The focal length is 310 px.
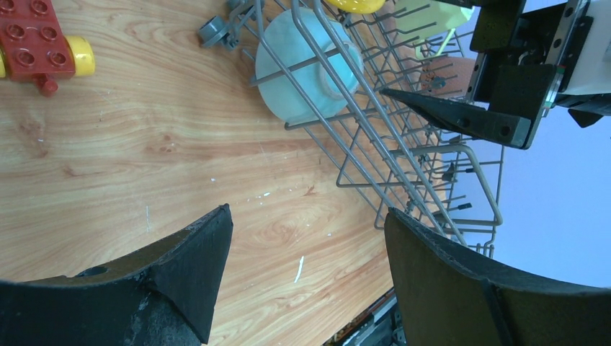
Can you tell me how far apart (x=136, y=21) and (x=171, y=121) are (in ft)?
0.288

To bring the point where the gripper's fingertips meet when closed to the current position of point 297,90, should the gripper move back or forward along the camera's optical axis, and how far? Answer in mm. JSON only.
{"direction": "forward", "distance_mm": 131}

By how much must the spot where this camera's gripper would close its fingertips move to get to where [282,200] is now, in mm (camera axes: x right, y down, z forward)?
(-34, 12, 227)

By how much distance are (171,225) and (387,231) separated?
8.17 inches

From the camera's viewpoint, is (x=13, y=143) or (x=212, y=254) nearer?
(x=212, y=254)

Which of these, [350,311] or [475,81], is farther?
[350,311]

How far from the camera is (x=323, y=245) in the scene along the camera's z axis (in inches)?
16.77

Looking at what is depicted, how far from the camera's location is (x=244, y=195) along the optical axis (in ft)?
1.102

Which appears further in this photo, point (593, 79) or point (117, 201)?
point (117, 201)

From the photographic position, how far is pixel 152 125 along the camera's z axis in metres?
0.269

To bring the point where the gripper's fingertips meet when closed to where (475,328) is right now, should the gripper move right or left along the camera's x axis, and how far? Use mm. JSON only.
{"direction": "right", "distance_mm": 38}

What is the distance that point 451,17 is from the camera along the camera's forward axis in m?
0.471

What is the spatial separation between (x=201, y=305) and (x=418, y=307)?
7.4 centimetres

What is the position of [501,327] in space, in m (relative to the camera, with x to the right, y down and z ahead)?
(0.037, 0.030, 0.060)

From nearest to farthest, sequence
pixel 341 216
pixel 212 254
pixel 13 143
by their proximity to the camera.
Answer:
pixel 212 254 → pixel 13 143 → pixel 341 216

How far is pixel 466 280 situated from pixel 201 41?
32.1cm

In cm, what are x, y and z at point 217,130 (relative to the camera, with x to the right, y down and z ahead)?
(-9.6, -4.6, 31.7)

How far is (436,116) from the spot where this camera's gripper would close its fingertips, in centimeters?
17.4

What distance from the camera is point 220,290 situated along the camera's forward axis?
307mm

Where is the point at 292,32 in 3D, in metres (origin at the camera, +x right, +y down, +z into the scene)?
(-0.017, -0.129, 0.281)

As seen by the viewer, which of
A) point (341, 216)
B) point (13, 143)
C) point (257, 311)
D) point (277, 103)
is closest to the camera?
point (13, 143)

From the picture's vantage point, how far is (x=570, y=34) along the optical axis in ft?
0.698

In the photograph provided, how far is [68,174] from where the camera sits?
0.222 metres

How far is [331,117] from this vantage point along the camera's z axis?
323 millimetres

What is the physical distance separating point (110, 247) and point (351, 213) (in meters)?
0.324

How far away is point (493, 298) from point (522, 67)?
0.770 feet

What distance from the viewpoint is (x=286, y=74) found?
0.278 metres
